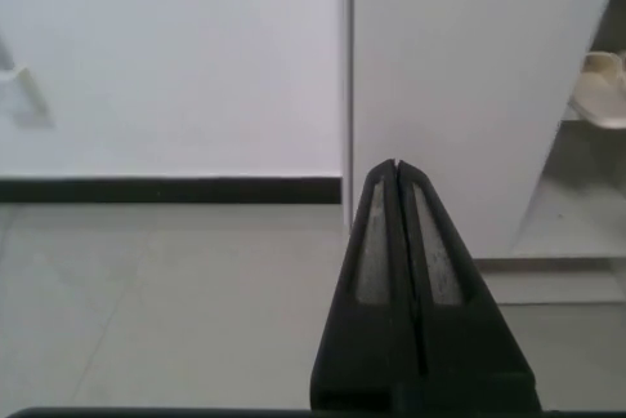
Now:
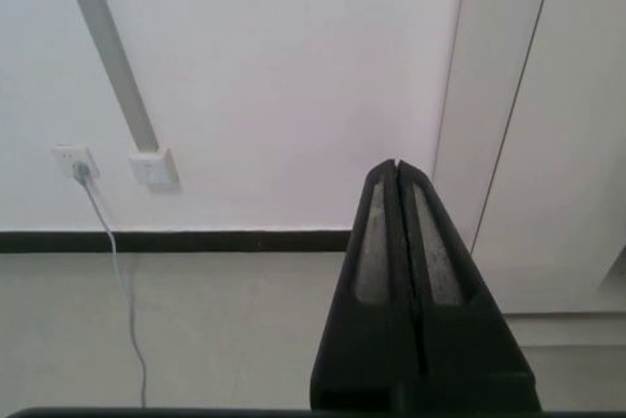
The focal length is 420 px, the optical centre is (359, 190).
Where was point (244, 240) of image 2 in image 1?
[135, 189]
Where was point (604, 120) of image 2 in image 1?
out of view
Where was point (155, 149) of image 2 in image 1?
[8, 67]
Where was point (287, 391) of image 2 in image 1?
[157, 356]
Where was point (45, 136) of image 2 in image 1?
out of view
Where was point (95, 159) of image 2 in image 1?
out of view
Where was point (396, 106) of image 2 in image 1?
[283, 9]
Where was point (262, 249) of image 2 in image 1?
[158, 201]
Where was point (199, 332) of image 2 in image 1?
[67, 289]
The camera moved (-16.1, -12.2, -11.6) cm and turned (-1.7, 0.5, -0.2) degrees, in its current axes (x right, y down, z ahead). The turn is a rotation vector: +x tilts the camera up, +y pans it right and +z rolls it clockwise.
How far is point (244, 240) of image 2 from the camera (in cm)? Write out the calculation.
Same point in image 1: (135, 189)
Lens distortion: small
Corrected for the turn = (135, 189) rotated by (1.7, -0.5, 0.2) degrees = (130, 176)
Shift in x = 130 − 244 = -114 px
Pixels from centre = 130 − 359 = -229 px
Depth = (focal length × move right − pixels from centre × move ahead) ÷ shift = (420 × (-16.1) − (-229) × (-11.6)) ÷ (-114) = (-6762 − 2656.4) ÷ (-114) = -9418.4 ÷ (-114) = 82.6 cm
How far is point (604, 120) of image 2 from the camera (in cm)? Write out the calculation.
Same point in image 1: out of view, so can't triangulate
Depth by eye ≈ 41.2 cm
